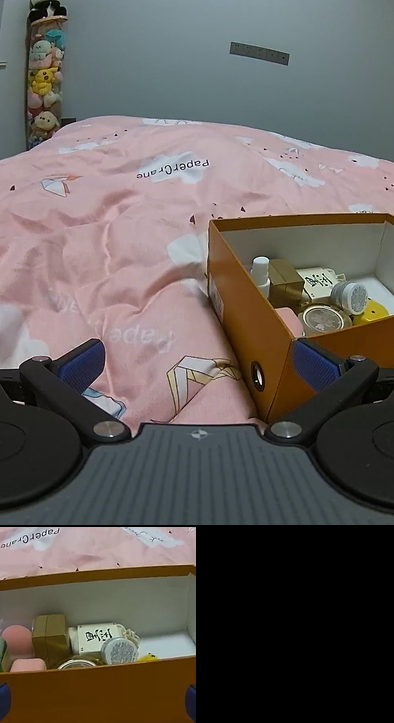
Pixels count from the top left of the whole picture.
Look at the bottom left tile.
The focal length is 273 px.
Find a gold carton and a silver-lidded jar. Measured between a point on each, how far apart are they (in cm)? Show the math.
Gold carton: at (51, 638), depth ~ 33.2 cm
Silver-lidded jar: at (120, 651), depth ~ 31.3 cm
Offset in the image plane ~ 8.5 cm
Depth offset = 33.2 - 31.3 = 1.9 cm
Straight-line distance = sqrt(offset in the image plane**2 + depth offset**2) = sqrt(8.5**2 + 1.9**2) = 8.7 cm
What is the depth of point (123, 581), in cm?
37.5
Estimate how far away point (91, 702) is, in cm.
19.4
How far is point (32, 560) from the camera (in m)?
0.62
